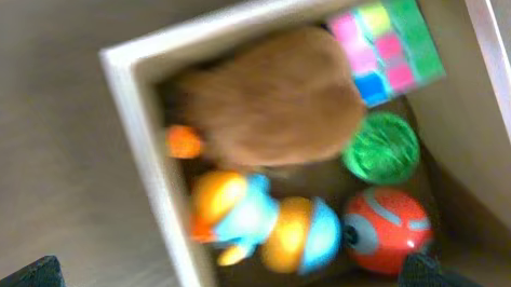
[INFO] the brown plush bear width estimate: 9cm
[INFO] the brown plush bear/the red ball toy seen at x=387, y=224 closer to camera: the brown plush bear
